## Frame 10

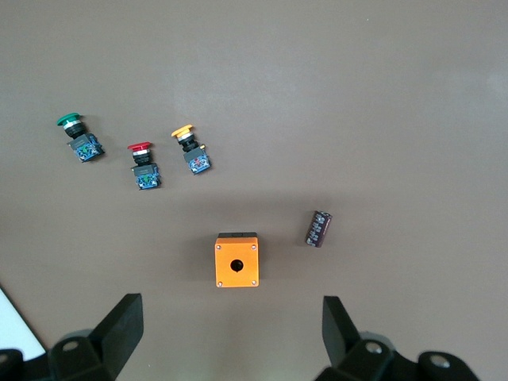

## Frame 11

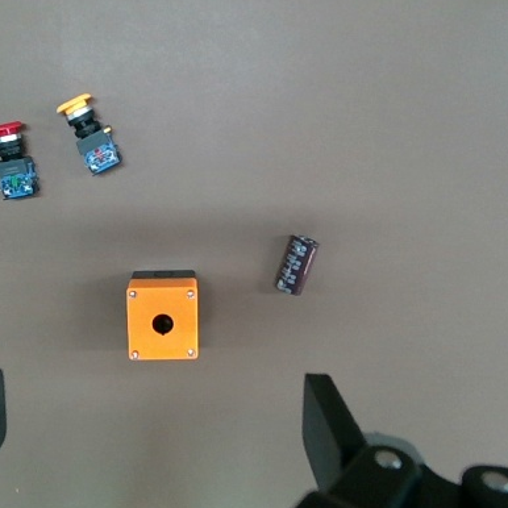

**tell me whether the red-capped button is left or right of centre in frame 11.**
Left

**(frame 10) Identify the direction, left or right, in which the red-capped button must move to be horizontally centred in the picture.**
Right

